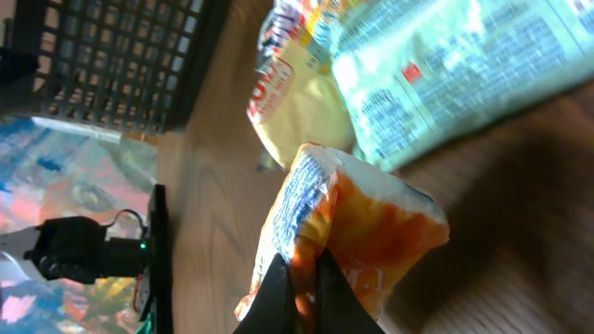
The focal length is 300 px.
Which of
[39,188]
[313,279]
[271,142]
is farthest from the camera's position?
[39,188]

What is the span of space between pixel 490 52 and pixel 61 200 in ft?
3.980

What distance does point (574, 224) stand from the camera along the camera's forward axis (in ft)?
0.286

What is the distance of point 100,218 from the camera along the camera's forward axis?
104.7 cm

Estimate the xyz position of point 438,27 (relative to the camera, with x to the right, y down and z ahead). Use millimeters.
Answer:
(49, -47, 102)

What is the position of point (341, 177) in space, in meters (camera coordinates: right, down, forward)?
(0.013, 0.003, 0.086)

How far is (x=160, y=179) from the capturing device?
29.53 inches

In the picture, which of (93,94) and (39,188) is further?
(39,188)

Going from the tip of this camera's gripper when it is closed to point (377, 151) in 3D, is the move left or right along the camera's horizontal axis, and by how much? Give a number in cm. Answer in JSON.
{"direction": "right", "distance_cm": 3.4}

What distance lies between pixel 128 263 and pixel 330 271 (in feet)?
1.646

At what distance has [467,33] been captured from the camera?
0.319ft

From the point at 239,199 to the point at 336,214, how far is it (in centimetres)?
22.0

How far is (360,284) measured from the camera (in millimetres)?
103

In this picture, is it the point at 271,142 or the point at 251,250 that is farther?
the point at 251,250

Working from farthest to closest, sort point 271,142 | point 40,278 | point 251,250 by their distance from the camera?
point 40,278
point 251,250
point 271,142

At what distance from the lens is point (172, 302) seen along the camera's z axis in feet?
1.389

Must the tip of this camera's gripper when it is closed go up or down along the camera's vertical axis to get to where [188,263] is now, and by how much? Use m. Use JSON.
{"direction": "down", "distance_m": 0.095}

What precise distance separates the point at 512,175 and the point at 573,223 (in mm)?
22

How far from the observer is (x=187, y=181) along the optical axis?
504 millimetres

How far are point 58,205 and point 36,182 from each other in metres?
0.100

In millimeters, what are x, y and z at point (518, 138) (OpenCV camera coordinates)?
(78, -9, 104)

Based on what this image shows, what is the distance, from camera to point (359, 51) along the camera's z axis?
0.393 ft

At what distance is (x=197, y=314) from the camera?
0.328 m

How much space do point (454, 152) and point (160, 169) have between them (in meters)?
0.780

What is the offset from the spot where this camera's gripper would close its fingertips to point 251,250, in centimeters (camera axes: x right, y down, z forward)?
(-3.6, 3.7, 15.9)

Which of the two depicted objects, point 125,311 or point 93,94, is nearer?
point 93,94

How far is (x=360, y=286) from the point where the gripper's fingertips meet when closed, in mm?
26
